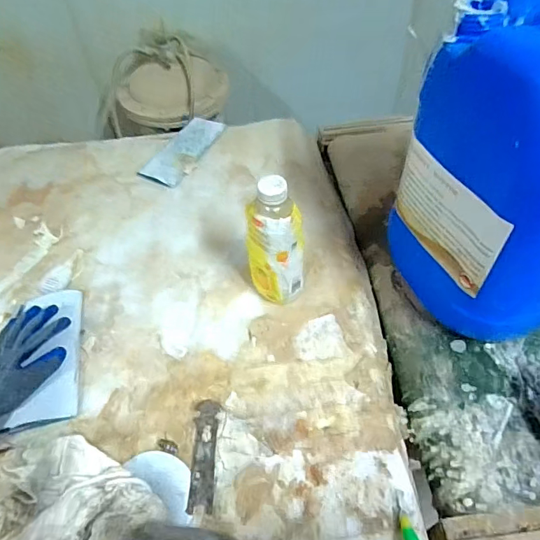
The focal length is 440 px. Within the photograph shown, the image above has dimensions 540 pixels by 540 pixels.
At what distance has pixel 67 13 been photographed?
1.304 m

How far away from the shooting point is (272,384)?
64.4cm

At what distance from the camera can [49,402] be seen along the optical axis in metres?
0.632

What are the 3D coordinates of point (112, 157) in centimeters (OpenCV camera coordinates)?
(-36.7, -26.2, 103.3)

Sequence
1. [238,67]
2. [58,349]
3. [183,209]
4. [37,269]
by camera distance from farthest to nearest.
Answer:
1. [238,67]
2. [183,209]
3. [37,269]
4. [58,349]

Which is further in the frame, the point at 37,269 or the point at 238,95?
the point at 238,95

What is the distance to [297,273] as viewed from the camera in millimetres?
687

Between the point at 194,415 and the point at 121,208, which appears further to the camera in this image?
the point at 121,208

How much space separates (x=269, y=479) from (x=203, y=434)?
106mm

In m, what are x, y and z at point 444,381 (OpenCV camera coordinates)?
(0.254, 0.162, 0.646)

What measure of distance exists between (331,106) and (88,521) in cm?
135.6

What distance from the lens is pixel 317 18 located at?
1.356 m

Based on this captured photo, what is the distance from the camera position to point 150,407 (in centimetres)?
63.2

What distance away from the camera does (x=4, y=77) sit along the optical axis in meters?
1.442

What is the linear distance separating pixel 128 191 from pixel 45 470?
1.954ft

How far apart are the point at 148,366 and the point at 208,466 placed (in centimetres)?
18.2

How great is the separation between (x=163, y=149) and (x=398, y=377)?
716 mm

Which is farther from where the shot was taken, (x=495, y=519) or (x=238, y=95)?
(x=238, y=95)

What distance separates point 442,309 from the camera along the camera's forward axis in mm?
671

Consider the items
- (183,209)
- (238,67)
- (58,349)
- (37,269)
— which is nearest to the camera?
(58,349)

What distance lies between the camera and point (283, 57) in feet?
4.694

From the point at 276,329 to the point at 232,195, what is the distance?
352 mm

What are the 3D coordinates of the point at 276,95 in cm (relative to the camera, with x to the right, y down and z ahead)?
(2.0, -59.1, 149.7)
